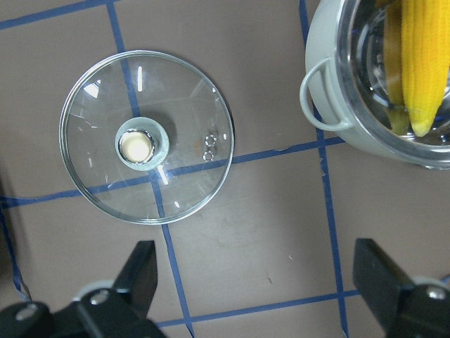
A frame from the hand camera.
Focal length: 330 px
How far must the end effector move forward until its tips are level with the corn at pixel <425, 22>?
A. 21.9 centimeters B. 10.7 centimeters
A. 21.9 centimeters
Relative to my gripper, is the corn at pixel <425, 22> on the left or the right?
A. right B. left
A. right
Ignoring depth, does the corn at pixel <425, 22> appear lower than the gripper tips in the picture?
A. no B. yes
A. no
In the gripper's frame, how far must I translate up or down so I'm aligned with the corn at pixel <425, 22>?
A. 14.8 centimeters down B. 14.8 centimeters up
B. 14.8 centimeters up
